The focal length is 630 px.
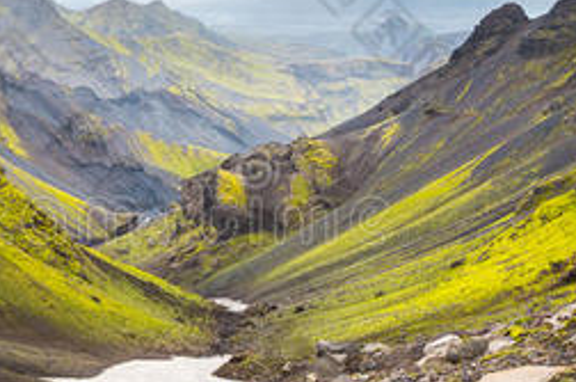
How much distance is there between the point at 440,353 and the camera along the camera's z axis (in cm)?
2820

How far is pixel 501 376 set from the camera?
74.2ft

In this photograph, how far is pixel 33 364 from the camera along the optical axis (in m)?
70.1

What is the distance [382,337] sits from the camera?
76441 mm

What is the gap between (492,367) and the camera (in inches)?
956

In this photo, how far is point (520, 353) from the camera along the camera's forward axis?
25.1m

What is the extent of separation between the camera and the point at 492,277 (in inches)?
3275

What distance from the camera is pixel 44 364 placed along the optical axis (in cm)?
7218

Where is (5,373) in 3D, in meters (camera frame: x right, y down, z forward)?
(-28.42, 18.52, 59.00)

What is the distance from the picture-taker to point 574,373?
70.1ft
